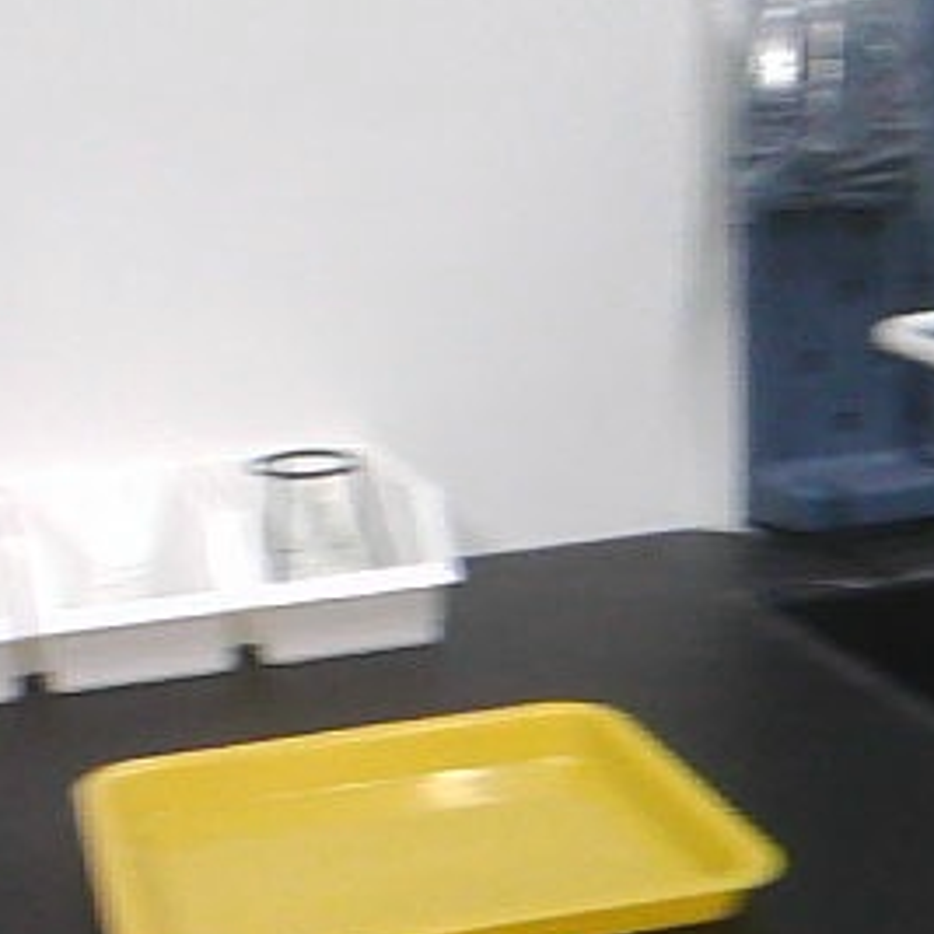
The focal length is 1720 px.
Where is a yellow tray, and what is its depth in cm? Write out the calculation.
Location: (397, 844)
Endpoints: (96, 893), (714, 793)
Span in the image = sqrt((714 - 96)^2 + (893 - 793)^2) = 626 px
Real span ≈ 34.0 cm
Distance = focal length * real span / span in the image = 1720 * 34.0 / 626 = 93.4 cm
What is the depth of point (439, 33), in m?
1.37
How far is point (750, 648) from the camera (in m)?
1.25
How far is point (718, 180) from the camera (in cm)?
146.6
